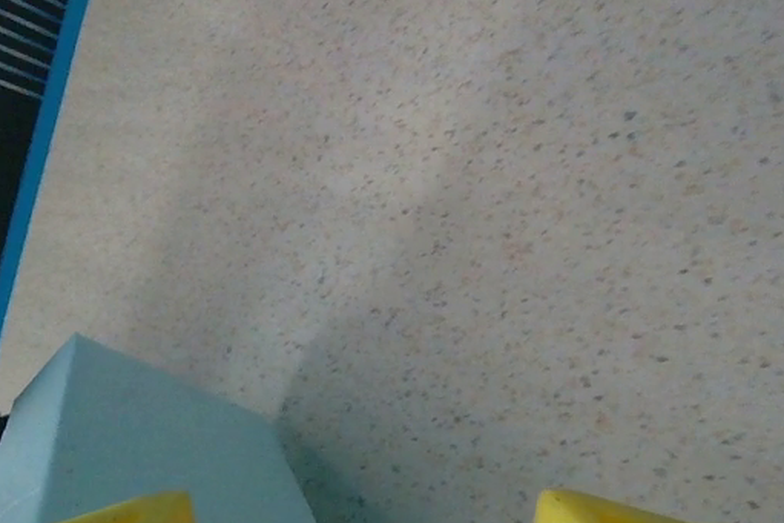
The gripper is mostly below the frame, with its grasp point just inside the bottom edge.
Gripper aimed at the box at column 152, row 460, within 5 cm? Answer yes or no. No
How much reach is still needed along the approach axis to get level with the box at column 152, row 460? 4 in
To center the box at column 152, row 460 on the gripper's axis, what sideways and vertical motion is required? 3 in to the left and 3 in down
